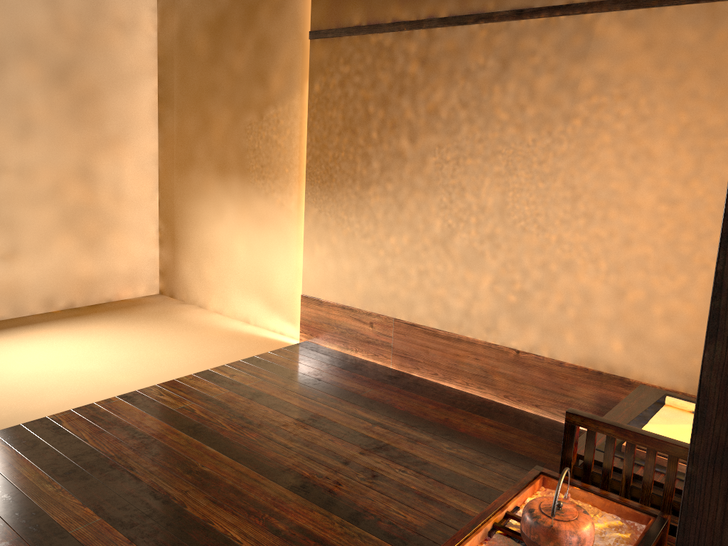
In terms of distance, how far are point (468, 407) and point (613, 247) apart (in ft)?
3.67

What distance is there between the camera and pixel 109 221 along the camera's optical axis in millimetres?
5060

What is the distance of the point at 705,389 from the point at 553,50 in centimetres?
276

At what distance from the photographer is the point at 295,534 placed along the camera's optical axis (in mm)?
2188

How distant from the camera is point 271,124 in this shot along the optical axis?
445 cm

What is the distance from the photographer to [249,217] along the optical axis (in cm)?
470

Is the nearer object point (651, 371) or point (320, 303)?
point (651, 371)

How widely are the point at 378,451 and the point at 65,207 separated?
3.28 m

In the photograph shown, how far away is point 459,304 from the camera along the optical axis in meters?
3.55

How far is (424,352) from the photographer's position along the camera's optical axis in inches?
147

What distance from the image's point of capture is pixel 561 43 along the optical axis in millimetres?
3040

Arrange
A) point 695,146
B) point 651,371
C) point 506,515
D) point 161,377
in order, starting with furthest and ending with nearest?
point 161,377
point 651,371
point 695,146
point 506,515

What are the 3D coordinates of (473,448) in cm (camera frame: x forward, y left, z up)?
(289, -50, -89)

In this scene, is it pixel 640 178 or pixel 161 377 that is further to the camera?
pixel 161 377

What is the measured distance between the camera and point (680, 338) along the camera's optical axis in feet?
9.30

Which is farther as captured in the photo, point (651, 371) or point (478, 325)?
point (478, 325)

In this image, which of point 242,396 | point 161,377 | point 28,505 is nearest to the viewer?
point 28,505

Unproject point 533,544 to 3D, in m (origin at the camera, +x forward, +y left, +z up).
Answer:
(1.69, -0.45, -0.78)

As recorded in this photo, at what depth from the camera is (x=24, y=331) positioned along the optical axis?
4.32 m

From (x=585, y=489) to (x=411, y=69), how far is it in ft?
8.02

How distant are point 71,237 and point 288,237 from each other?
5.74 ft

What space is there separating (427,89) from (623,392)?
1888 mm

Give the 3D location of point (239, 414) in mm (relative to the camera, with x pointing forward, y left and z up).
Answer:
(3124, 615, -793)
